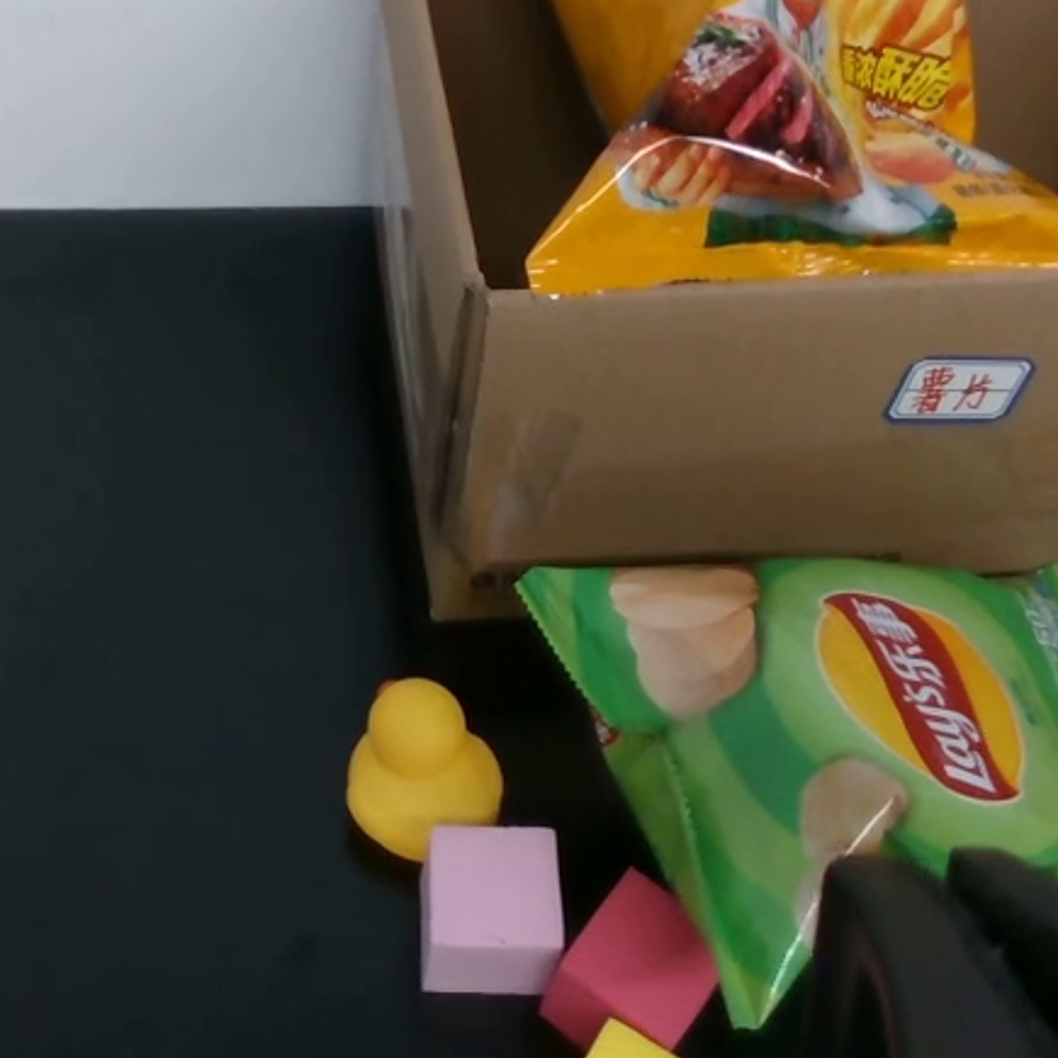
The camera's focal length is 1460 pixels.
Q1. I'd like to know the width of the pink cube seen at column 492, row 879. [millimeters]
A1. 38mm

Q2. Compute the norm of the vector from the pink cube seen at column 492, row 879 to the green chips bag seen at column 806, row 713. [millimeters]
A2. 97mm

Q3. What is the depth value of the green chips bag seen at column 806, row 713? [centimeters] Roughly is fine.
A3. 38cm

